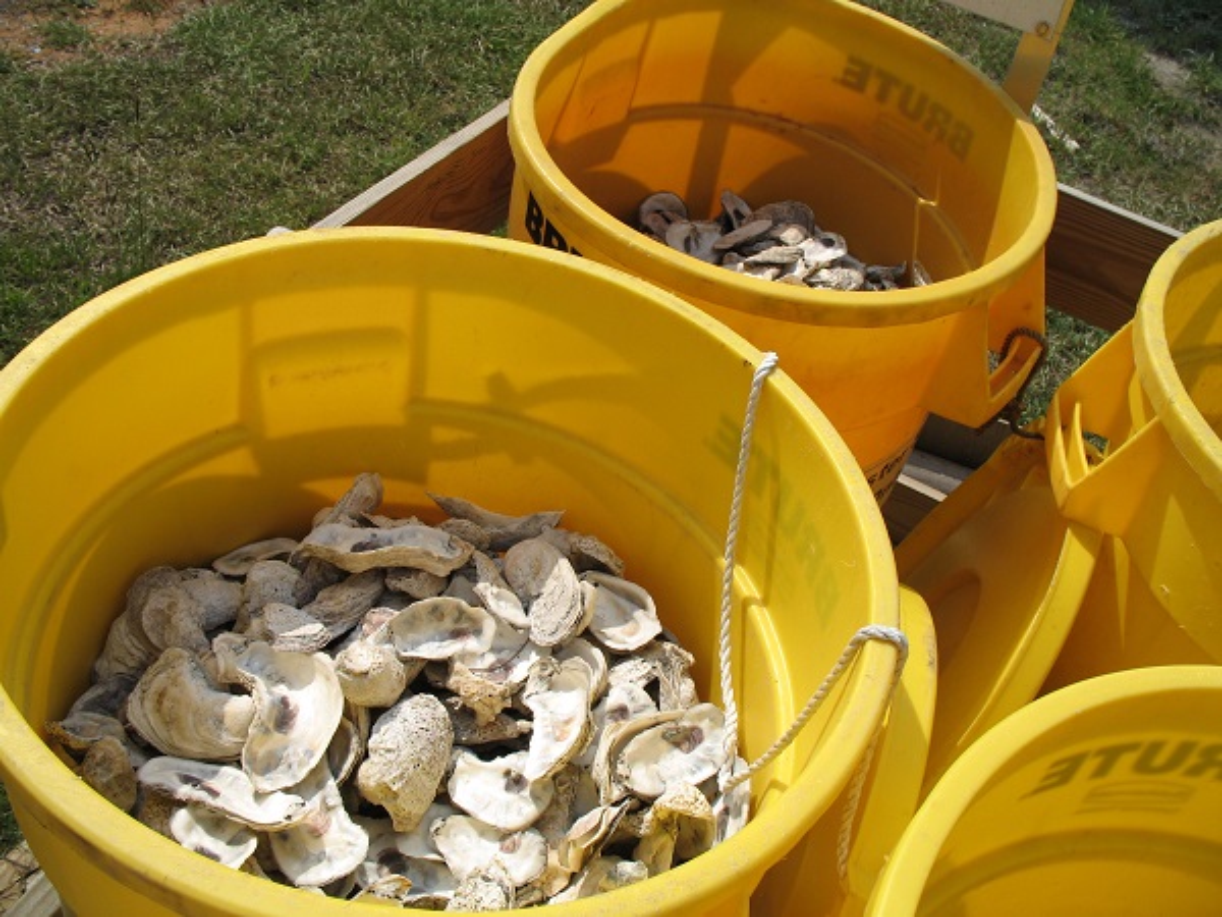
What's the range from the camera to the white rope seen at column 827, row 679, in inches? Roughly 42.0 in.
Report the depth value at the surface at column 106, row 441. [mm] Roughly 1211 mm.
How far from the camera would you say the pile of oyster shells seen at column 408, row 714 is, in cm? Roughly 119.0 cm.
